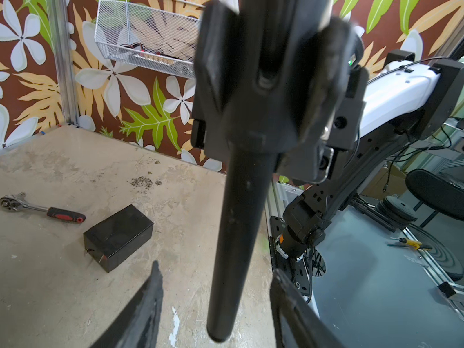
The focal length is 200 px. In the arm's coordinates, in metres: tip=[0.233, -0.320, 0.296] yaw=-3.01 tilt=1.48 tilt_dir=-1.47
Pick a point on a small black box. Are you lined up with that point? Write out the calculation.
Small black box: at (119, 235)
Where the gripper would land if lowered vertically: (219, 281)
Offset right in the image ~ -0.129 m
Offset up in the image ~ 0.192 m
Image right, in the arm's axes = (cos(yaw), sin(yaw)) = (cos(-3.01), sin(-3.01)) = (-0.991, -0.131)
Image up, in the arm's axes = (-sin(yaw), cos(yaw)) = (0.131, -0.991)
Move = offset right * image right + offset up * image up = -0.129 * (-0.991, -0.131) + 0.192 * (0.131, -0.991) = (0.153, -0.173) m
New position = tip + move = (0.233, -0.320) + (0.153, -0.173) = (0.386, -0.493) m
Length of the move = sqrt(0.153**2 + (-0.173)**2) = 0.231 m
Lined up (within 0.02 m)? 0.231 >= 0.02, so no
